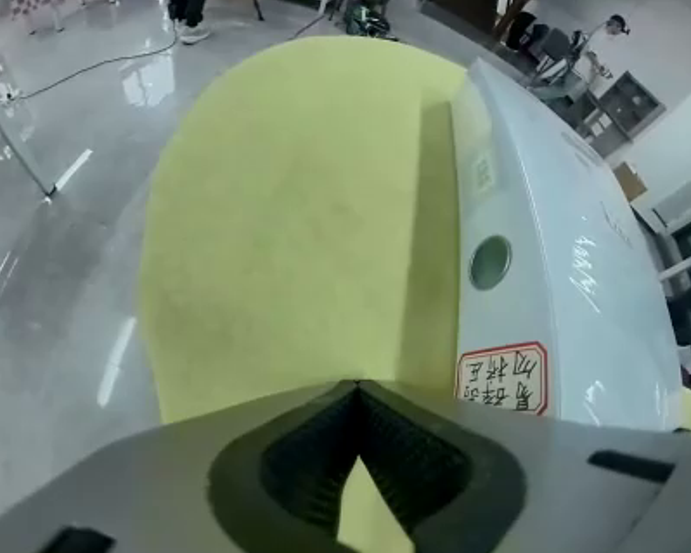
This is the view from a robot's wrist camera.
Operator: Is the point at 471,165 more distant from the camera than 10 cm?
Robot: yes
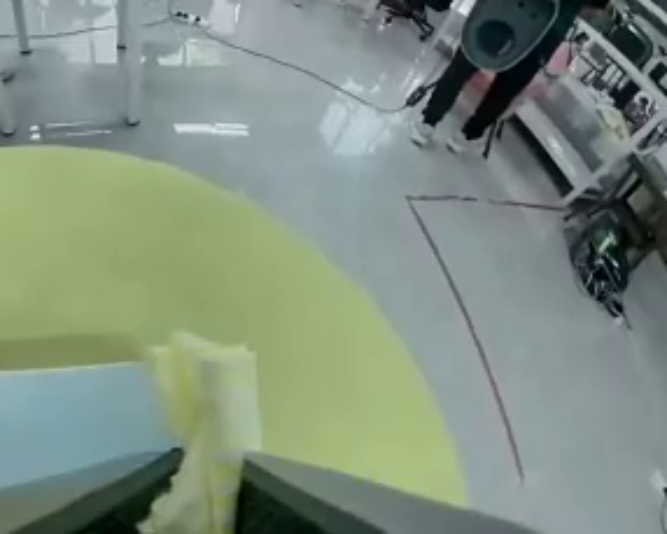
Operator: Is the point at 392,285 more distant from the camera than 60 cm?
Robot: yes
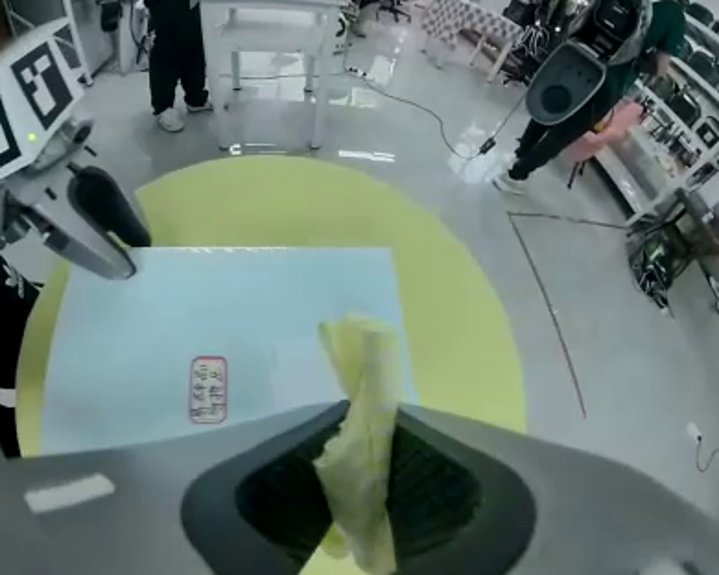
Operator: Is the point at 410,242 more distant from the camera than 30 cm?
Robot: yes
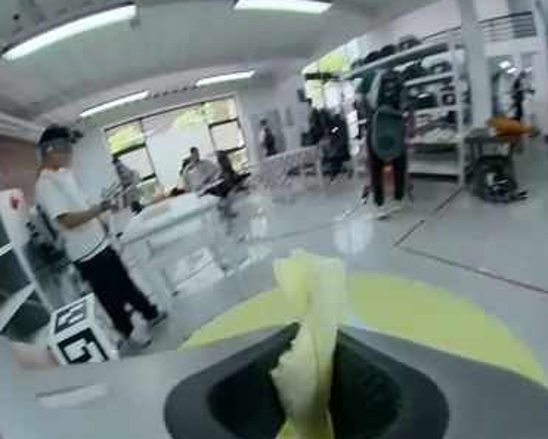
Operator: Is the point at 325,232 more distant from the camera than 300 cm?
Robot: no
